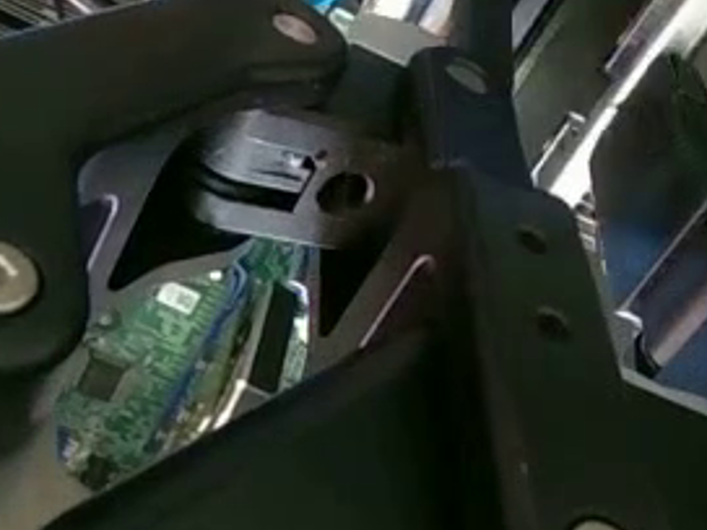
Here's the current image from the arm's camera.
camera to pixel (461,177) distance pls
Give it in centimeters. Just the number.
9.4
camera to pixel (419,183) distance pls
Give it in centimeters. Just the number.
10.3
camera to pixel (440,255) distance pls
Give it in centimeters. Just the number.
9.1
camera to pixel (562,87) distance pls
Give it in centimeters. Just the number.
15.4
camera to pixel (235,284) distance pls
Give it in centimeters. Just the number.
36.5
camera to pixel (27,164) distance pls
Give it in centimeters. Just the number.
8.0
